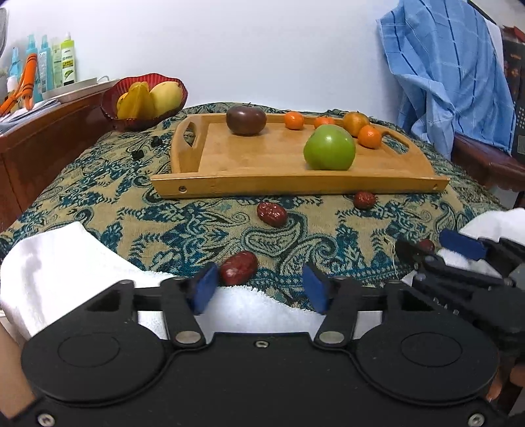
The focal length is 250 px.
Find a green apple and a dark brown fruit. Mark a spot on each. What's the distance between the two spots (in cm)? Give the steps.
Green apple: at (329, 148), depth: about 24.8 cm
Dark brown fruit: at (246, 120), depth: about 36.0 cm
Gap in the image plane: about 11.8 cm
Depth gap = 36.0 - 24.8 = 11.2 cm
Straight-line distance = sqrt(gap in the image plane^2 + depth gap^2) = sqrt(11.8^2 + 11.2^2) = 16.3 cm
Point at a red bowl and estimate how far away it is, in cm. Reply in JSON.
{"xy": [144, 99], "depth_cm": 43.2}
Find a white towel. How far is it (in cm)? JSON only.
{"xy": [66, 259], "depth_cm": 15.5}
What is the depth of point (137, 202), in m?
0.238
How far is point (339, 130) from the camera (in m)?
0.253
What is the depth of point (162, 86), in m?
0.463
